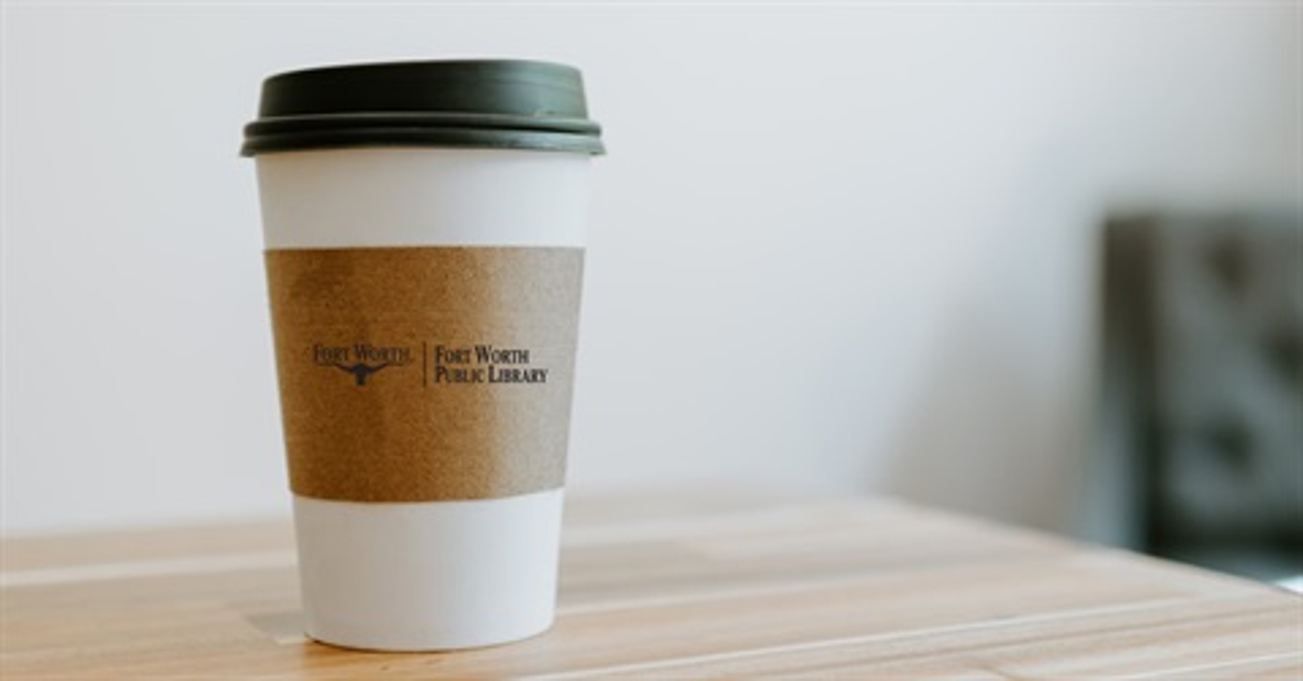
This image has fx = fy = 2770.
The lid rim located at (422,139) sits 70.7 centimeters from the camera.
The straight-line distance between the brown cardboard sleeve located at (400,359) and the black plastic lid located at (424,107) is 6.6 centimeters.
The direct distance between the paper coffee cup located at (424,337) and the lid rim located at (422,139) works out to 5.1 centimeters.
The black plastic lid sits 70.9 centimeters from the camera.
